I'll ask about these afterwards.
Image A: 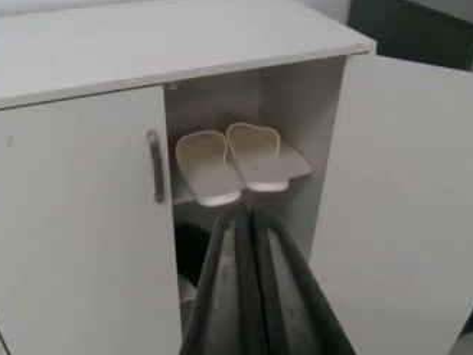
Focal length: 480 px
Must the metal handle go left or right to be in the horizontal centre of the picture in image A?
right
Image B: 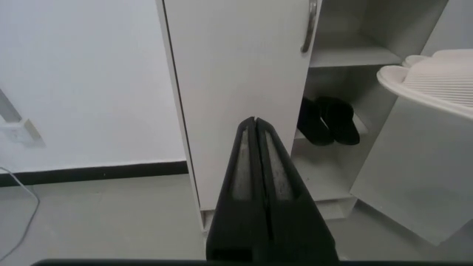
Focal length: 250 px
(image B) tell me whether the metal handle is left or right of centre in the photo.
right
